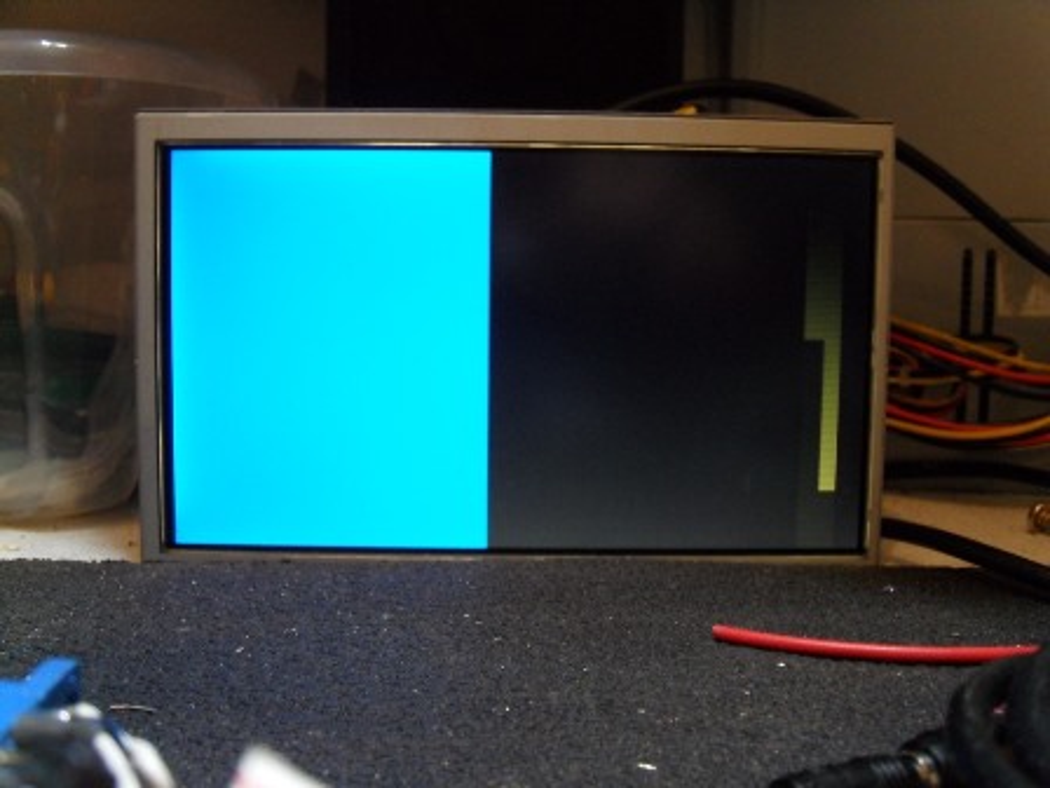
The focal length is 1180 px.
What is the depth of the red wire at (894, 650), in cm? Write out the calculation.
Opposite edges: (713, 636), (1024, 654)
Real span ≈ 5.5 cm
Apparent span = sqrt((1024 - 713)^2 + (654 - 636)^2) = 312 px
Depth = focal length * real span / apparent span = 1180 * 5.5 / 312 = 20.8 cm
